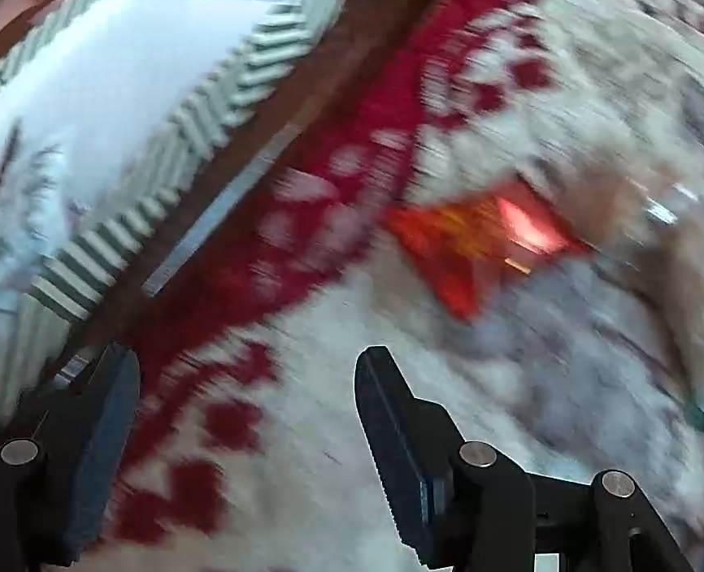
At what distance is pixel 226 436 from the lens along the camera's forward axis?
19.4 cm

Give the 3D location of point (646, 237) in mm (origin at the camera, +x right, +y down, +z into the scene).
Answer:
(121, -16, 178)

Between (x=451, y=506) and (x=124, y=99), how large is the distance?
30.5 cm

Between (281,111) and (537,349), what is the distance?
7.00 inches

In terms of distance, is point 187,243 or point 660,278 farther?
point 187,243

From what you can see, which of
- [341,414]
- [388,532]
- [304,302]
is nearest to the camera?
[388,532]

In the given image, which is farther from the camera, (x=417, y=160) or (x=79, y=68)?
(x=79, y=68)

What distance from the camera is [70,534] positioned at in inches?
2.38

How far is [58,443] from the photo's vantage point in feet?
0.243

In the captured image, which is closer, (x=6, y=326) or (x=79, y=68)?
(x=6, y=326)

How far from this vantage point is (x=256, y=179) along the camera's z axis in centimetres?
24.8

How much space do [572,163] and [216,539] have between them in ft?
0.748

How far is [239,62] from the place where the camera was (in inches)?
8.96

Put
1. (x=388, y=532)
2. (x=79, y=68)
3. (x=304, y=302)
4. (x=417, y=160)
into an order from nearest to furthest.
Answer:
(x=388, y=532) → (x=304, y=302) → (x=417, y=160) → (x=79, y=68)

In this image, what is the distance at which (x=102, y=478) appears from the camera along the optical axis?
0.078 m

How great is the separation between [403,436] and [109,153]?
0.825 feet

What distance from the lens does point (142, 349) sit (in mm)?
229

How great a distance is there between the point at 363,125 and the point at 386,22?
82mm

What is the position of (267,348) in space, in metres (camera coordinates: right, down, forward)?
(-0.035, 0.027, 0.211)

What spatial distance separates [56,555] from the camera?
0.059 m

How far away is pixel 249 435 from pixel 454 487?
0.130m

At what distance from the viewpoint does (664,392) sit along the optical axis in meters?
0.172

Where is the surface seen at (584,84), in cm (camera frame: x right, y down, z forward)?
(13.5, -10.6, 24.4)
